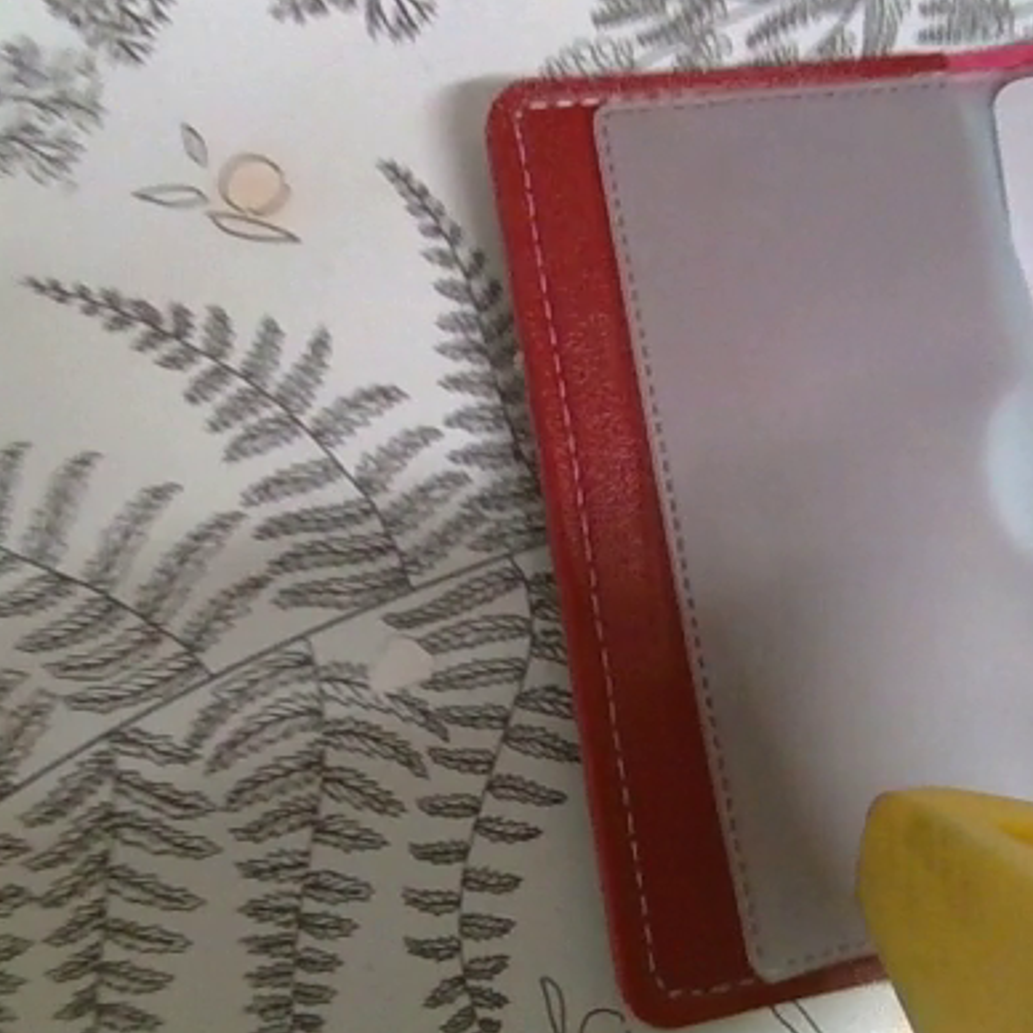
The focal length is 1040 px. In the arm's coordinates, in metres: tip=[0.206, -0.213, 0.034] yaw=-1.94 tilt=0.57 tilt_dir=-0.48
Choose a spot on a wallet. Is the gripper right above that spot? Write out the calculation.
Wallet: pixel (597, 613)
Spot straight below the gripper: (409, 781)
Error right in the picture ≈ 0.021 m
Error up in the picture ≈ 0.018 m
Picture right, in the arm's axes = (cos(yaw), sin(yaw)) = (cos(-1.94), sin(-1.94)) = (-0.361, -0.933)
Picture up, in the arm's axes = (-sin(yaw), cos(yaw)) = (0.933, -0.361)
Move = error right * picture right + error up * picture up = 0.021 * (-0.361, -0.933) + 0.018 * (0.933, -0.361) = (0.009, -0.026) m
Goal = tip + move = (0.206, -0.213) + (0.009, -0.026) = (0.215, -0.239) m
Distance to move = sqrt(0.009^2 + (-0.026)^2) = 0.028 m
Lined up (within 0.02 m)? 0.028 >= 0.02, so no
